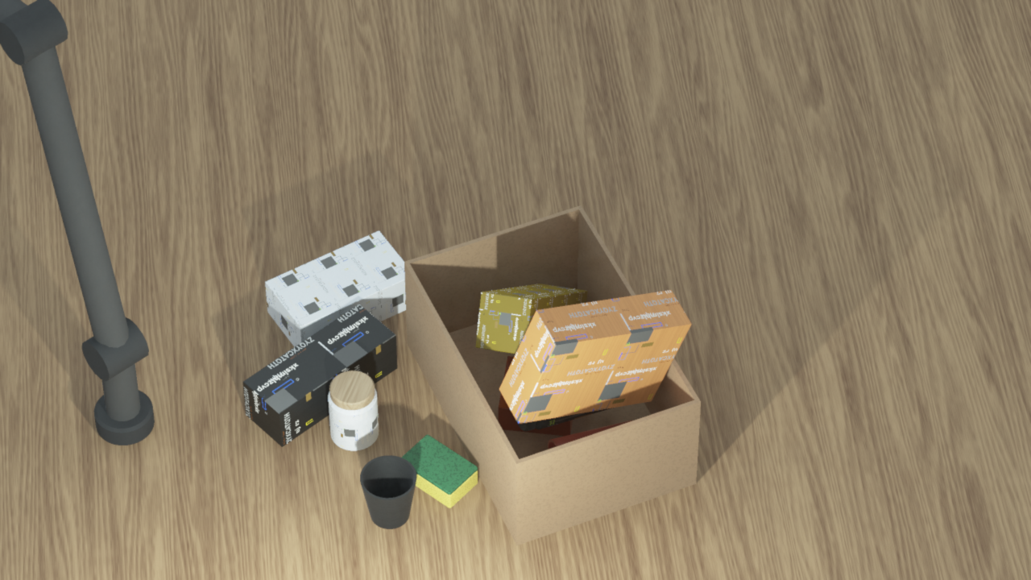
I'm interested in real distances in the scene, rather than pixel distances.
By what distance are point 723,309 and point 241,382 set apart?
2.219 feet

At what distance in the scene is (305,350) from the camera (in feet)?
15.568

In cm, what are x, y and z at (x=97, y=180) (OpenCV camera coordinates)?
(-60.0, -15.7, 505.4)

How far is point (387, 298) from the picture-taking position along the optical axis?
4846mm

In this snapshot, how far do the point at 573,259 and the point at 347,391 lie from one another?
1.311 feet

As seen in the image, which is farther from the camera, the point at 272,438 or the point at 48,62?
the point at 272,438

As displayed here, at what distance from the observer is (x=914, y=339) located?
484.9 cm

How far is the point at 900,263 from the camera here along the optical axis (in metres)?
4.944

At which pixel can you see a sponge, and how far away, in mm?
(441,470), 4653 mm

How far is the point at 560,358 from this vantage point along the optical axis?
4.472 meters

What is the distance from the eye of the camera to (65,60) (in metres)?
5.218

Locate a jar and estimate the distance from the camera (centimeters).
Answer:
(353,411), 465.7 centimeters

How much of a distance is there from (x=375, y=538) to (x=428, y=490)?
0.328 ft

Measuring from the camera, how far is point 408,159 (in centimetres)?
508.0

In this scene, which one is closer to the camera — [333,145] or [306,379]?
[306,379]

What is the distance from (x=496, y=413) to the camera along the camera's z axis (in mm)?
4759

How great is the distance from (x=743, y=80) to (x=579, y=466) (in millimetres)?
873

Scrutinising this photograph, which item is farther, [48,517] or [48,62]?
[48,517]

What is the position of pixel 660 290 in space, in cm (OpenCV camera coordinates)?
(20.3, 0.1, 491.1)
